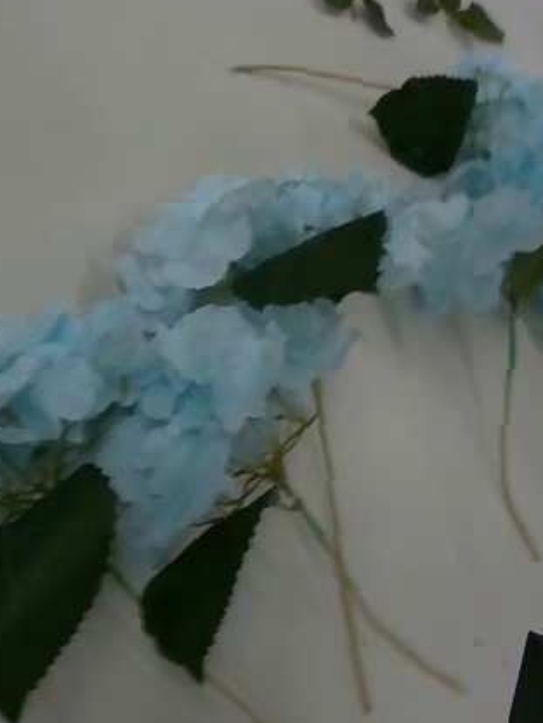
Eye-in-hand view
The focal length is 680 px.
1. Looking at this photo, is the spot at pixel 45,333 farther from the camera than the spot at pixel 2,250? (yes/no)
No
2. Looking at this photo, is the spot at pixel 424,347 farther from the camera than the spot at pixel 68,2? (yes/no)
Yes
3. Looking at this photo, is the spot at pixel 96,715 farther from the camera than the spot at pixel 26,680? (yes/no)
Yes
4. the depth at the spot at pixel 39,156 (centimetres)? Digits only.
38.0
